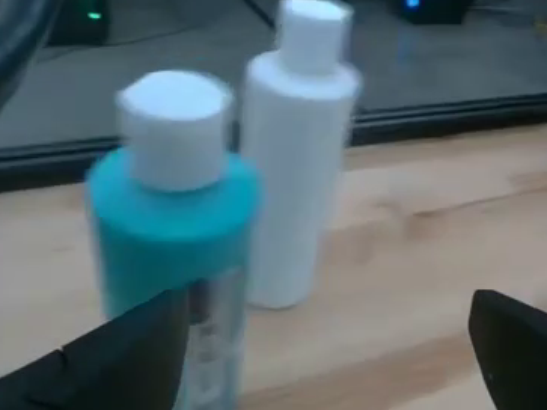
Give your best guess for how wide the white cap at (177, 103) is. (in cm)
roughly 2.5cm

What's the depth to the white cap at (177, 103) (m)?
roughly 0.117m

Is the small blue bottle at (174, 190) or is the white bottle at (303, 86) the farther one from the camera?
the white bottle

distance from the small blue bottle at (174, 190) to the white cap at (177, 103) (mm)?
roughly 22mm

